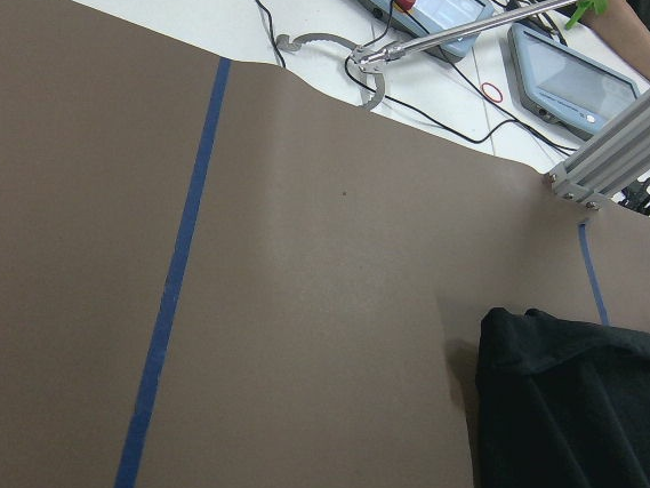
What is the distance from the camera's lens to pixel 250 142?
17.20 inches

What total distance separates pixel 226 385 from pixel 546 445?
234 millimetres

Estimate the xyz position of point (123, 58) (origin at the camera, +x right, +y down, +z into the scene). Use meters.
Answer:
(-0.162, -0.149, 0.428)

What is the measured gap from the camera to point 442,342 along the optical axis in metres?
0.41

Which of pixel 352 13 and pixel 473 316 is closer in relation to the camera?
pixel 473 316

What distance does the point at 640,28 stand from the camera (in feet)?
3.82

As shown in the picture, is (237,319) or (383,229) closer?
(237,319)

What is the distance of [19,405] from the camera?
275 mm

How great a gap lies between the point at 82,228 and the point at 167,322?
8.2 centimetres

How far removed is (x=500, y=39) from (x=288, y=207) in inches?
29.30

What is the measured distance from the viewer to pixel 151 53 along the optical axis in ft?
1.46

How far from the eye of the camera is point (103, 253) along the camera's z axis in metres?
0.34

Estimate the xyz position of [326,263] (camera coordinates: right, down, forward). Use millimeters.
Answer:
(1, 15, 404)

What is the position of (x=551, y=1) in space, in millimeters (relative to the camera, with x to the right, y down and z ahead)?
(413, -442, 963)

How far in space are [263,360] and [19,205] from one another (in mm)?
180

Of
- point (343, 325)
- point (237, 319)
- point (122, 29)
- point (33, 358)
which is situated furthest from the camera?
point (122, 29)

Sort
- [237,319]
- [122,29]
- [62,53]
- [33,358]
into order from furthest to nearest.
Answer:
[122,29], [62,53], [237,319], [33,358]

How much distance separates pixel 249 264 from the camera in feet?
1.23

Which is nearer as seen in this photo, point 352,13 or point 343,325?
point 343,325

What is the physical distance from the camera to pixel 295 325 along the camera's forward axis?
36.5cm

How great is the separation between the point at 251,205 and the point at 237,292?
7.6cm

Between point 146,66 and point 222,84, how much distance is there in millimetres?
62

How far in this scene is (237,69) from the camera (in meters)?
0.47
